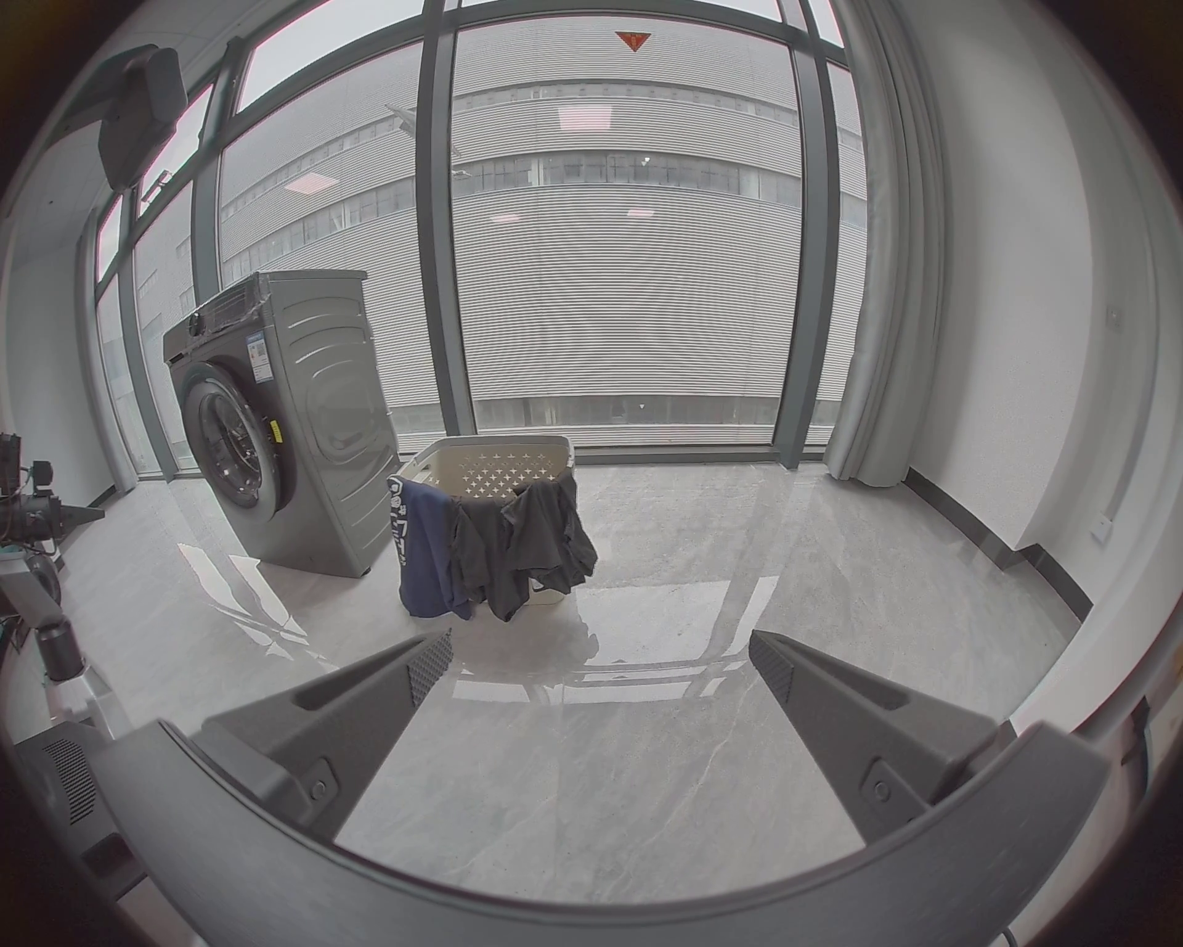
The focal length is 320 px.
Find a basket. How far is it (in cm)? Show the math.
Position in the image: (487, 465)
Opposite edges: (399, 470), (573, 464)
Size in pixels = √((573 - 399)² + (470 - 464)²) = 174 px
Physical size ≈ 41.2 cm
Depth = focal length × physical size / size in pixels = 320 × 41.2 / 174 = 75.8 cm
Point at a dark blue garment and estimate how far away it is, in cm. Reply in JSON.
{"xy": [421, 508], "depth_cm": 56.9}
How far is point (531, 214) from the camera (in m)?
1.00
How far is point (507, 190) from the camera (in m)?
0.95
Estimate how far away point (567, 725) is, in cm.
49.8
